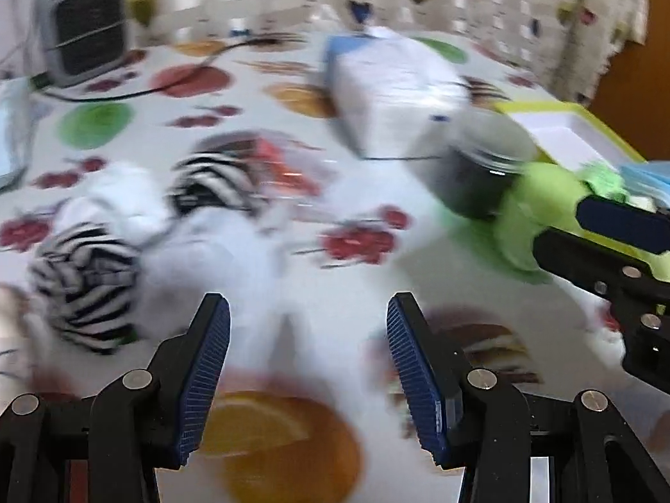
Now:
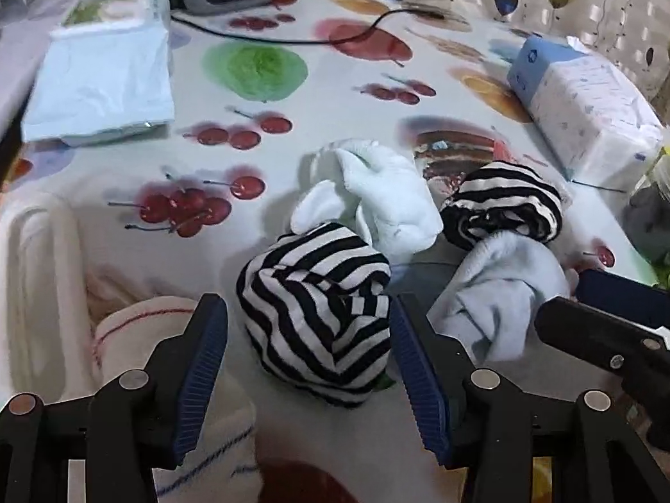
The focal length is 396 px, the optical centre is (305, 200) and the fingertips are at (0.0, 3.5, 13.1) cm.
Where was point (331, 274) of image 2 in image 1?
[72, 254]
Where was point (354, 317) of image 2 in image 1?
[96, 285]
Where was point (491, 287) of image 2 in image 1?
[173, 249]
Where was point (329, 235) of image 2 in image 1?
[77, 230]
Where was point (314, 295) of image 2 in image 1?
[63, 271]
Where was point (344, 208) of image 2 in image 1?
[94, 212]
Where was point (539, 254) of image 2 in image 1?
[231, 219]
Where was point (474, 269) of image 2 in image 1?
[175, 238]
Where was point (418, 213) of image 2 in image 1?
[145, 206]
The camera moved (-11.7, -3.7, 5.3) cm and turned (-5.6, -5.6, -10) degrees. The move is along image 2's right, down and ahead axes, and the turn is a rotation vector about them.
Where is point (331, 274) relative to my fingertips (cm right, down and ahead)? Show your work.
In image 1: (72, 254)
Lens distortion: too large to triangulate
Depth ~ 14.2 cm
Right of the camera = (x - centre x) * depth / focal length = (331 - 305) * 14.2 / 396 = 0.9 cm
Down from the camera = (y - centre y) * depth / focal length = (274 - 200) * 14.2 / 396 = 2.7 cm
Offset = (right, down, depth) - fingertips = (0.9, 2.7, 14.2) - (0.0, 3.5, 13.1) = (0.9, -0.8, 1.1) cm
If I closed now, would that point be between the fingertips? maybe
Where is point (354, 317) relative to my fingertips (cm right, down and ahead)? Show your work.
In image 1: (96, 285)
Lens distortion: too large to triangulate
Depth ~ 13.8 cm
Right of the camera = (x - centre x) * depth / focal length = (354 - 305) * 13.8 / 396 = 1.7 cm
Down from the camera = (y - centre y) * depth / focal length = (317 - 200) * 13.8 / 396 = 4.1 cm
Offset = (right, down, depth) - fingertips = (1.7, 4.1, 13.8) - (0.0, 3.5, 13.1) = (1.7, 0.6, 0.7) cm
If I closed now, would that point be between the fingertips? maybe
